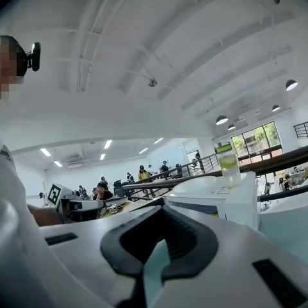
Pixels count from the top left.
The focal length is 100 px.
I'm trying to figure out how much farther back the spot at pixel column 130, row 161 is than the spot at pixel column 227, row 86. Any idea?
Answer: 2.86 metres
checking depth order, the spot at pixel column 125, row 115 or the bottle located at column 229, row 162 nearer the camera?
Answer: The bottle located at column 229, row 162
How far does the camera sit from the spot at pixel column 188, row 196?
Answer: 0.36 metres
Compare the depth of the spot at pixel column 107, row 210 and the microwave located at column 216, row 197. Which is farther?
Answer: The spot at pixel column 107, row 210
What's the camera depth reading for the spot at pixel column 169, row 148?
Answer: 5.28 metres
For this image, is the spot at pixel column 92, row 173 less than 7 metres away from the camera?
Answer: Yes
Please estimate how far the microwave located at column 216, row 197 lies from the bottle located at column 229, row 162.
Answer: 0.13 metres
